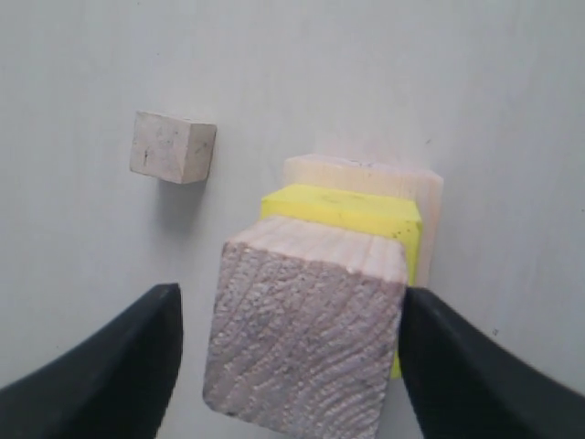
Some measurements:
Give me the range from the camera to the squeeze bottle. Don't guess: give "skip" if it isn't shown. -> skip
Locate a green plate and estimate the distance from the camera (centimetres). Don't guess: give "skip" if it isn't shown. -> skip
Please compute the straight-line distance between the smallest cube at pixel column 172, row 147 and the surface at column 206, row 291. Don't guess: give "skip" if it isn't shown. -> roughly 11.4 cm
